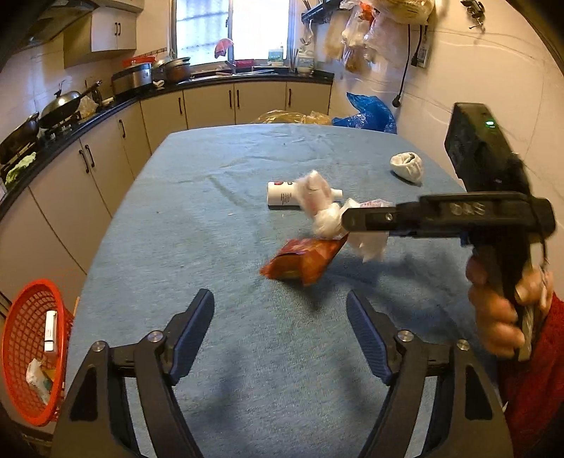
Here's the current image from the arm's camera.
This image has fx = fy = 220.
Camera distance of point (134,309)?
[A] 86 mm [B] 162 mm [C] 304 mm
Answer: B
how much further is point (232,146) than point (252,331) from the cam
[A] 176 mm [B] 251 mm
Answer: B
If I'm looking through this camera, how far away is point (235,119)?
[A] 999 mm [B] 1415 mm [C] 2004 mm
Answer: B
In terms of distance from the camera, does point (400,356) exceed point (201,115)?
[A] Yes [B] No
Answer: B
From the camera, how far is point (413,171)?
[A] 185 mm [B] 336 mm
Answer: B
